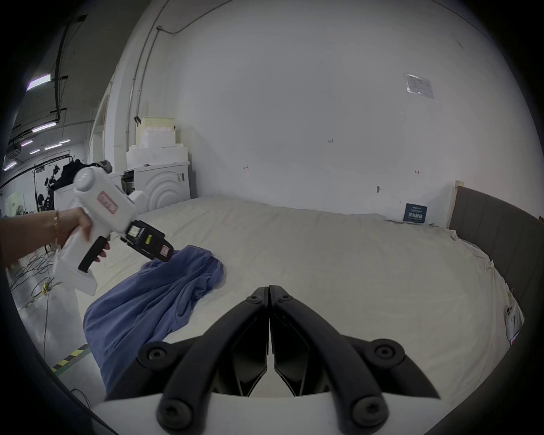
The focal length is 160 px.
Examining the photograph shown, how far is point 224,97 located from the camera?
112.2 cm

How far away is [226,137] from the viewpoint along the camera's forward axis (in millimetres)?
1233

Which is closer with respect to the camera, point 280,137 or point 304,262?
point 304,262

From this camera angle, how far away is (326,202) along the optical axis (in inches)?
41.74

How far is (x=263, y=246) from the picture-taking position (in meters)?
0.56

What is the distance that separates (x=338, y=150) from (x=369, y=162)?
0.714ft

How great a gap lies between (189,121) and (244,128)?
0.74 meters

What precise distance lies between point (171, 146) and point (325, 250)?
1478 mm

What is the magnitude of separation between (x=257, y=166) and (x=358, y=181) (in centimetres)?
74.2

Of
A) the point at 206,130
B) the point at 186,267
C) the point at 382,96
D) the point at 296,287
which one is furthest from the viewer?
the point at 206,130

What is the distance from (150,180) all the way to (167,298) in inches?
44.60

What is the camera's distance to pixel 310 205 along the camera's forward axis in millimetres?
1114

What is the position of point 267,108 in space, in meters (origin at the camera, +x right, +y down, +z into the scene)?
(-0.039, -0.811, 1.023)

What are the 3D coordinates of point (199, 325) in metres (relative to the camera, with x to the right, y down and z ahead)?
(-0.147, 0.216, 0.255)

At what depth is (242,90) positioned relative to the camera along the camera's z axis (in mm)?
1040

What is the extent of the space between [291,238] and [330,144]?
0.71 m

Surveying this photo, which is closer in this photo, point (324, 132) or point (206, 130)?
point (324, 132)

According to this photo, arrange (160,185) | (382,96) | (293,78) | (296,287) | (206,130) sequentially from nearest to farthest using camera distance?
(296,287) < (382,96) < (293,78) < (160,185) < (206,130)

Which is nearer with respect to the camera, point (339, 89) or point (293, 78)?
point (339, 89)

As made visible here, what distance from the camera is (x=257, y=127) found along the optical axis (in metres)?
1.10

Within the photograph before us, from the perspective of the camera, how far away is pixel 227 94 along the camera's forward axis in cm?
110.0

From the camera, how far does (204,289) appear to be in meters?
0.33

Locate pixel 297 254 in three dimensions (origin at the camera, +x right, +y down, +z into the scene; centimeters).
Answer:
(8.2, 11.8, 51.2)
